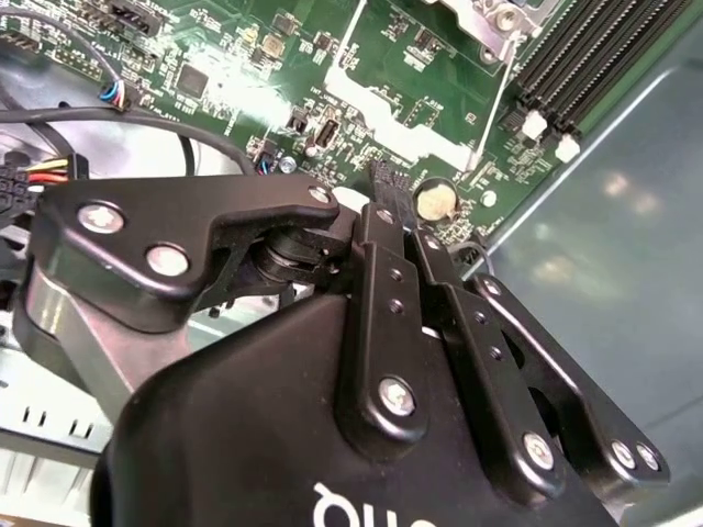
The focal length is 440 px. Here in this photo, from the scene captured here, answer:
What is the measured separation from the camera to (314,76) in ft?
0.603

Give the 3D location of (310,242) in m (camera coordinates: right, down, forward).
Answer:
(-0.010, -0.005, 0.116)

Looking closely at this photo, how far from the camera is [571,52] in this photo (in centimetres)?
17.7

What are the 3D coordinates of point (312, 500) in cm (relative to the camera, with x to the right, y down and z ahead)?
(-0.5, 3.0, 5.5)

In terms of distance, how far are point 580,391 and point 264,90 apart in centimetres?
16.2

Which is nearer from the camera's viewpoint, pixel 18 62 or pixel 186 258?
pixel 186 258

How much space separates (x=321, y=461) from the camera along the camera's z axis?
0.060 m

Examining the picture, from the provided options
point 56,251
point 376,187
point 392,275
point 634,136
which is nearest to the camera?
point 56,251

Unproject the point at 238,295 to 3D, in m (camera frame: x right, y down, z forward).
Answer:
(-0.028, 0.008, 0.109)

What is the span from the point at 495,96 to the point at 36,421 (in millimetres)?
248

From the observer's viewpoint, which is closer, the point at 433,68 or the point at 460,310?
the point at 460,310

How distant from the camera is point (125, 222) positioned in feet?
0.243

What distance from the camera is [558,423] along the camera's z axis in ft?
0.336

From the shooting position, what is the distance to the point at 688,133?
0.522ft

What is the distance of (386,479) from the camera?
6.3 centimetres

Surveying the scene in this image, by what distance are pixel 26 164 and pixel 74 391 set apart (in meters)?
0.117

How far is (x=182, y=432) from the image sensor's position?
0.054 meters

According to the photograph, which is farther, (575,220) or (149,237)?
(575,220)

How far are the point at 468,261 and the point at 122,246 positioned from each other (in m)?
0.194

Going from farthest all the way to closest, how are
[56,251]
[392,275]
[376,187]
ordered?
[376,187]
[392,275]
[56,251]

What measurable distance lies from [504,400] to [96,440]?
198mm

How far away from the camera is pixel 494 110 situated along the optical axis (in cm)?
19.3

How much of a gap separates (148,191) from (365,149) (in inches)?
5.32
